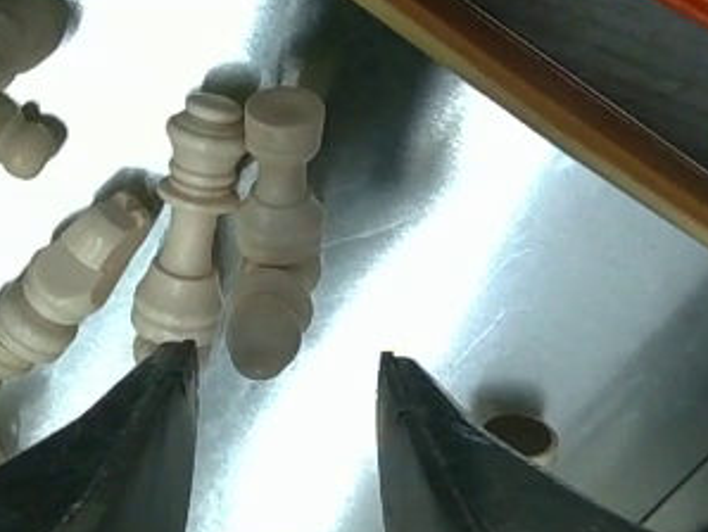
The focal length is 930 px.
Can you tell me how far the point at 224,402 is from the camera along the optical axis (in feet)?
0.674

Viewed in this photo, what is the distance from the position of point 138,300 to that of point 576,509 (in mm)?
114

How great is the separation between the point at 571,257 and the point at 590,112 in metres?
0.047

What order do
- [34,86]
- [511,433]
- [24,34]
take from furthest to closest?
[511,433] > [34,86] > [24,34]

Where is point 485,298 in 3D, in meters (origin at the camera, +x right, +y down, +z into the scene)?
(0.027, 0.007, 0.195)

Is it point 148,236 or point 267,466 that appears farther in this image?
point 267,466

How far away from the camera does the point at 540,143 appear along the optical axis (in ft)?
0.593

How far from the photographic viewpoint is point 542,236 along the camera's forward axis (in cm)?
18.9

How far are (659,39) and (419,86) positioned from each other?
0.046m

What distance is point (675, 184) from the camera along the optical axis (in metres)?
0.138

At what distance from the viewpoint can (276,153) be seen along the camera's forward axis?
6.37 inches

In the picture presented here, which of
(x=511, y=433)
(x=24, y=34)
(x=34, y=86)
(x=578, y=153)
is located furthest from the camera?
(x=511, y=433)

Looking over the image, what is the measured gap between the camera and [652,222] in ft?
0.614

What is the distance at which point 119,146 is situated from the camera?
0.593 feet

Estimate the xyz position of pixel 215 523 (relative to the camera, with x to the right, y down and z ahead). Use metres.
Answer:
(-0.033, 0.061, 0.219)

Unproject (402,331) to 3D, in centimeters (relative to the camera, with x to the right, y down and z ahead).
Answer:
(1.0, 1.4, 19.8)

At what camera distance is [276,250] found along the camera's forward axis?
17.1 centimetres

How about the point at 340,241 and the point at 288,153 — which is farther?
the point at 340,241

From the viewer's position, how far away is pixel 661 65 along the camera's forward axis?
0.179 meters

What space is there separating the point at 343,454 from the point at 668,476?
7.2cm

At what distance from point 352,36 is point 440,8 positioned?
0.118ft

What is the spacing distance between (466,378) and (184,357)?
8.2cm

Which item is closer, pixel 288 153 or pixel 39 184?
pixel 288 153
